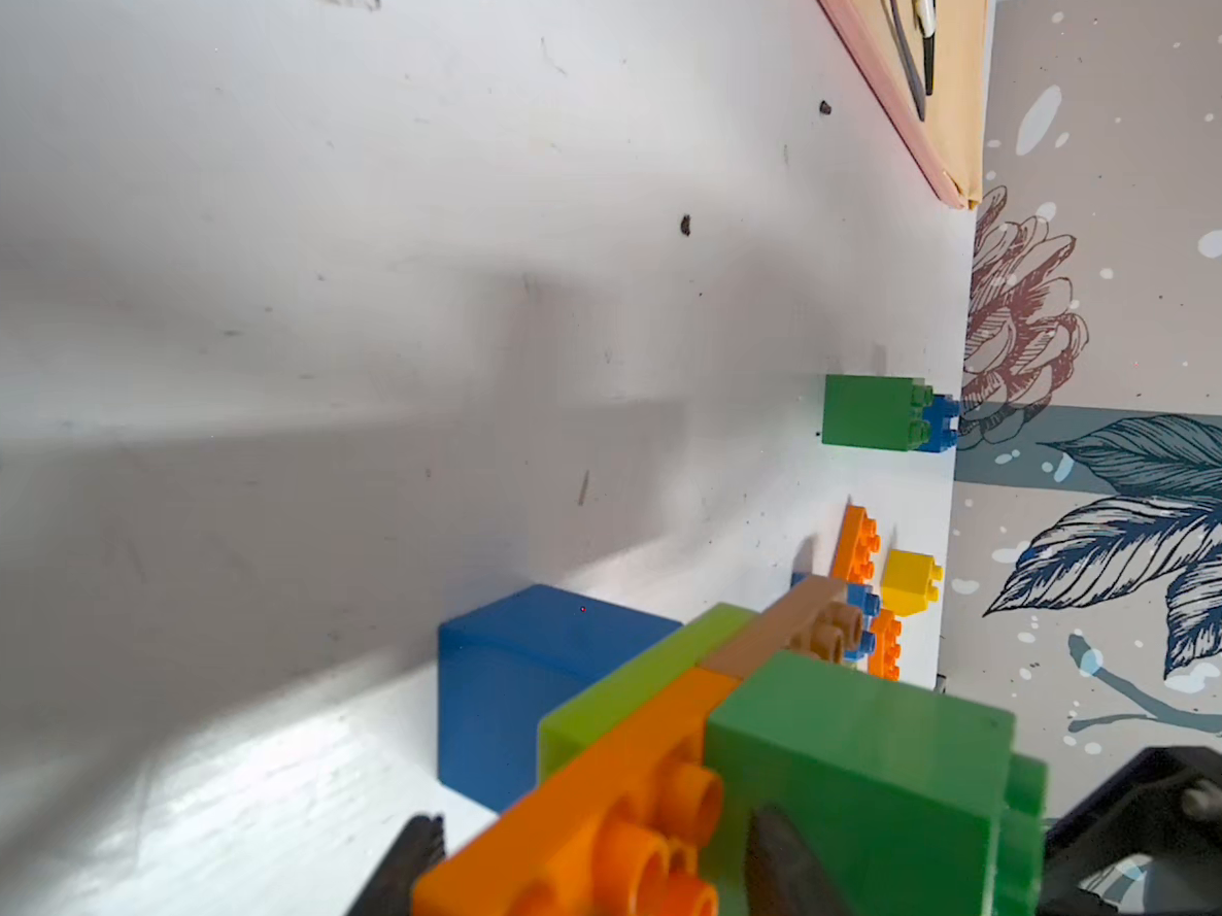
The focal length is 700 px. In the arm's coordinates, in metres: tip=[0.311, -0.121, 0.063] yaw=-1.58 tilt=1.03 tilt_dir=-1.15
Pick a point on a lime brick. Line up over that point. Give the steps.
Lime brick: pixel (621, 692)
Spot straight below the gripper: (591, 839)
Error right in the picture ≈ 0.015 m
Error up in the picture ≈ 0.013 m
Picture right, in the arm's axes = (cos(yaw), sin(yaw)) = (cos(-1.58), sin(-1.58)) = (-0.009, -1.000)
Picture up, in the arm's axes = (-sin(yaw), cos(yaw)) = (1.000, -0.009)
Move = error right · picture right + error up · picture up = 0.015 · (-0.009, -1.000) + 0.013 · (1.000, -0.009) = (0.013, -0.015) m
Goal = tip + move = (0.311, -0.121) + (0.013, -0.015) = (0.324, -0.136) m
Distance to move = √(0.013² + (-0.015)²) = 0.01985 m
Lined up already (within 0.02 m)? 0.01985 < 0.02, so yes
